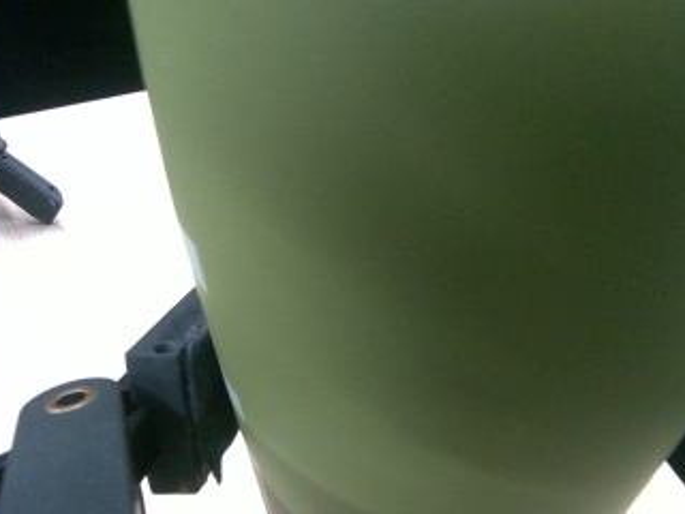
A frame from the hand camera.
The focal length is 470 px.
Let me know the depth of the spot at (123, 401).
[A] 329 millimeters
[B] 69 millimeters
[C] 150 millimeters
[D] 31 millimeters
[B]
Of the spot at (153, 127) and the spot at (157, 283), which has the smaller depth?
[A] the spot at (157, 283)
[B] the spot at (153, 127)
[A]
Depth reading at the spot at (99, 352)?
[A] 458 millimeters
[B] 214 millimeters
[C] 980 millimeters
[D] 2094 millimeters
[B]
How far away from the viewer does the spot at (18, 247) sit?
[A] 2286 millimeters
[B] 281 millimeters
[C] 566 millimeters
[D] 1137 millimeters
[B]
